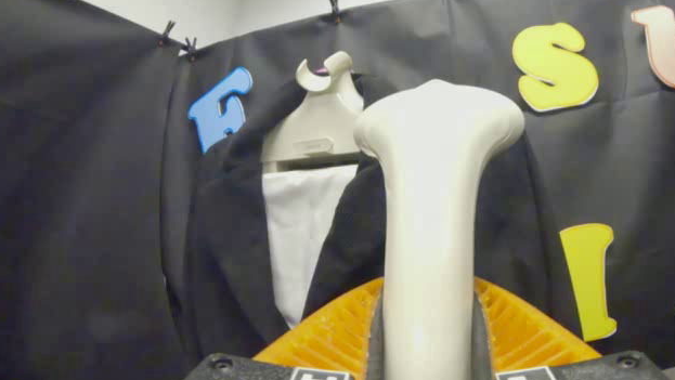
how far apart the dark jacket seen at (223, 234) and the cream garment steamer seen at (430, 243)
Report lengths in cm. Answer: 27.7
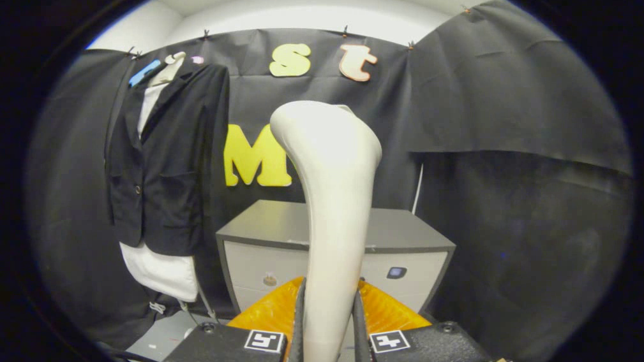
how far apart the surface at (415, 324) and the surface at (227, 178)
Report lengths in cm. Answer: 91.5
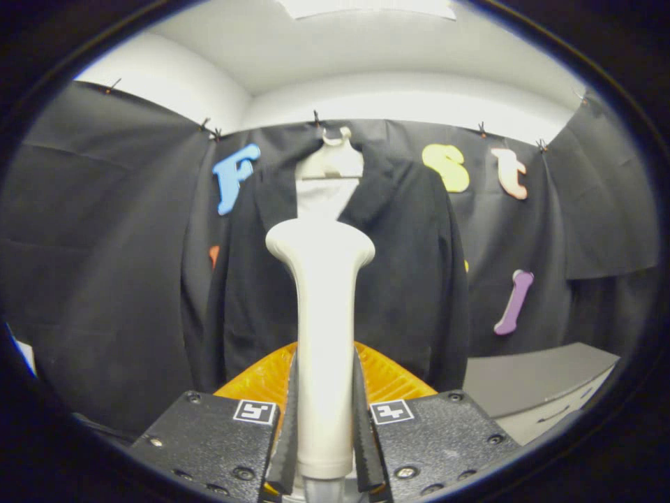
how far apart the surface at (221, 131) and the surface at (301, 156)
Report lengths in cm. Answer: 101.4
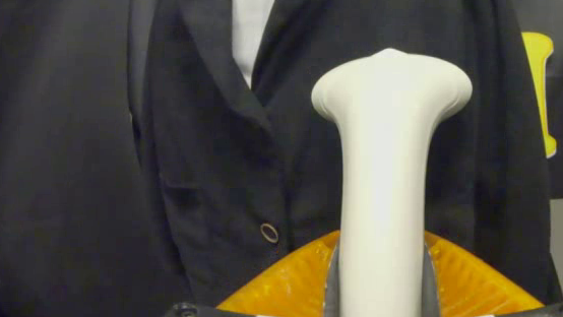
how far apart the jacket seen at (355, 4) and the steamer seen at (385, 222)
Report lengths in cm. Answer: 22.7
